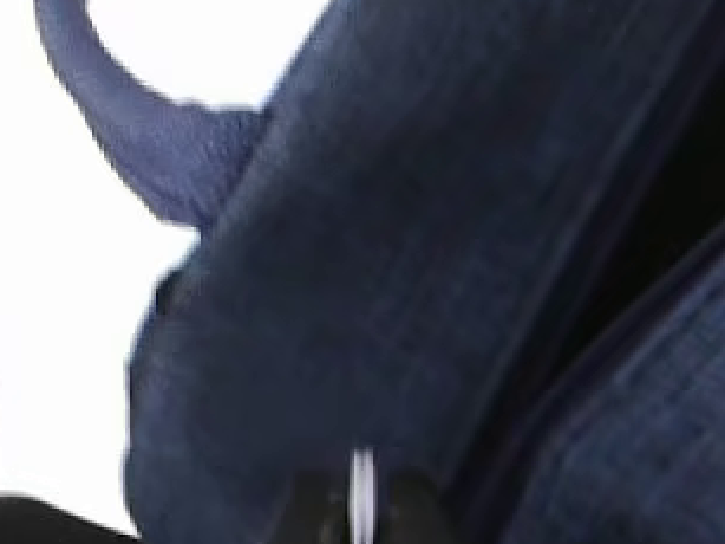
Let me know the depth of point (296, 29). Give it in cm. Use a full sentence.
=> The z-distance from the camera to point (296, 29) is 51.0 centimetres.
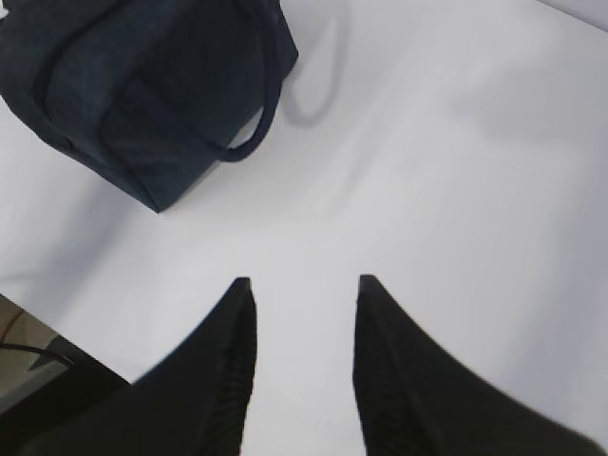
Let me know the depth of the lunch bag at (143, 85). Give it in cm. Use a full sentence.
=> The z-distance from the camera to the lunch bag at (143, 85) is 33.1 centimetres.
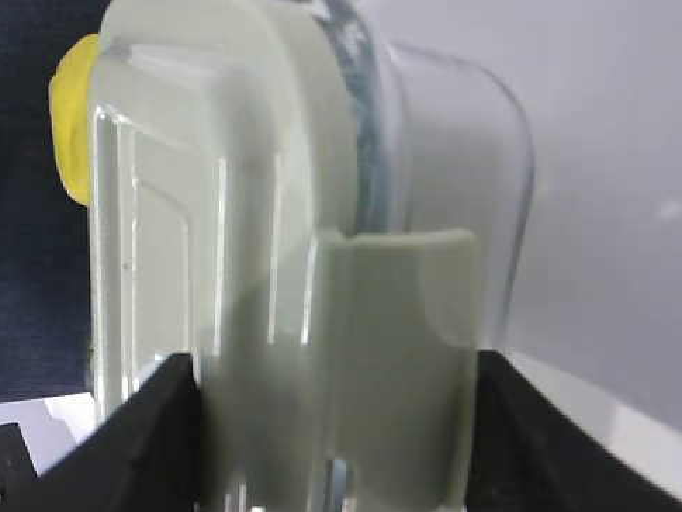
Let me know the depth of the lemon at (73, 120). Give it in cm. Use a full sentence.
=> The z-distance from the camera to the lemon at (73, 120) is 25.1 centimetres.
